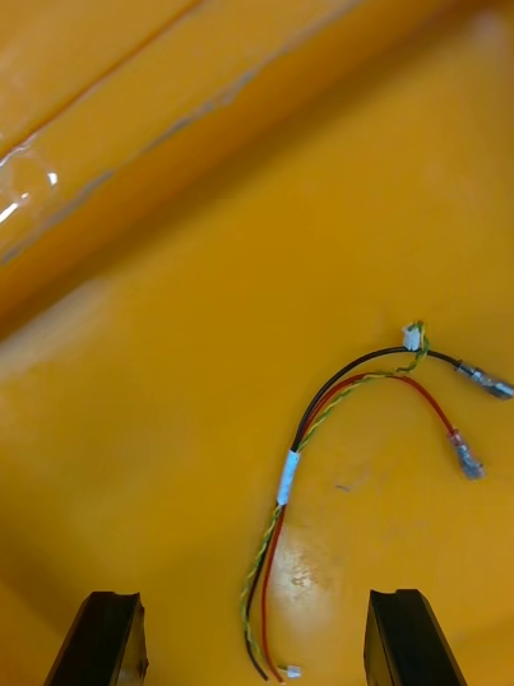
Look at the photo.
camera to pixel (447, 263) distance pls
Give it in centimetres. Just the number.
17.4

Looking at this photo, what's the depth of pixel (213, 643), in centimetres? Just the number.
22.7

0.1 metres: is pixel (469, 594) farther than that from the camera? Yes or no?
yes

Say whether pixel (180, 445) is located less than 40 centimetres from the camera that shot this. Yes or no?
yes

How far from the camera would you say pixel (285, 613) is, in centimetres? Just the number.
22.0

